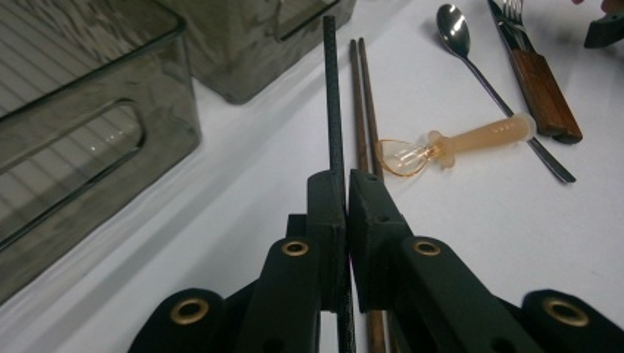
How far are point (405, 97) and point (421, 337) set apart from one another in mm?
206

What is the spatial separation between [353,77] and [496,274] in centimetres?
16.1

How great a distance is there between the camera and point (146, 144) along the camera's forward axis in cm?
14.9

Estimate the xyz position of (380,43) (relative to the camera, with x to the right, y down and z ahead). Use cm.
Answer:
(5.8, -11.3, 27.1)

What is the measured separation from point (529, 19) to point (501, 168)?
8.63 inches

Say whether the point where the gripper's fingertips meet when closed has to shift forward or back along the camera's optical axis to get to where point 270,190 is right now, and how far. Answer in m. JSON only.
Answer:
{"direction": "forward", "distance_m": 0.069}

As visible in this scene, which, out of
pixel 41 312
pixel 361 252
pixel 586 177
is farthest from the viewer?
pixel 586 177

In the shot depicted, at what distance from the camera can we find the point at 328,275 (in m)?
0.08

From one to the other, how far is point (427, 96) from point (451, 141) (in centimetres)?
5.3

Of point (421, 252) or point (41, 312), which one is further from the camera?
point (41, 312)

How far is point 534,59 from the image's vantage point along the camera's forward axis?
0.28 meters

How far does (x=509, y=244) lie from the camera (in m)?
0.19

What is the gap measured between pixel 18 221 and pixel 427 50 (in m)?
0.30

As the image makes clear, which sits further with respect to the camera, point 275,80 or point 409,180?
point 275,80

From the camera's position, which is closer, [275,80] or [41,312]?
[41,312]

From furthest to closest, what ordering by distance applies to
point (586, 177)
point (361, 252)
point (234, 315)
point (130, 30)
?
1. point (586, 177)
2. point (130, 30)
3. point (361, 252)
4. point (234, 315)

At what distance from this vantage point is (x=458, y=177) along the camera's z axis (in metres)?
0.21

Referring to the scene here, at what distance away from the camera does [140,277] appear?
14.8 centimetres

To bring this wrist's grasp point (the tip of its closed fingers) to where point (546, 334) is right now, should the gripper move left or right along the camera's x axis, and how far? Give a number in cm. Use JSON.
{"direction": "right", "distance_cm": 2.9}

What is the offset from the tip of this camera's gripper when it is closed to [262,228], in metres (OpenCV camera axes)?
(-0.036, 0.020, 0.057)

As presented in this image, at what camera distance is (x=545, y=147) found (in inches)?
9.25

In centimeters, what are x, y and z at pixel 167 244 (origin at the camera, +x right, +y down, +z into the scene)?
(-7.2, 3.4, 15.8)

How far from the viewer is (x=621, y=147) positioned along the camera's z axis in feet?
0.82

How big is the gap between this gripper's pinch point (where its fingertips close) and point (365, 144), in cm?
10.2

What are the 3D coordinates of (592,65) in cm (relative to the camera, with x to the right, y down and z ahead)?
(27.2, -10.8, 30.7)

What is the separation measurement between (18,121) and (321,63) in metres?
0.19

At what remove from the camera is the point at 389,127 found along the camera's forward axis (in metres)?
0.22
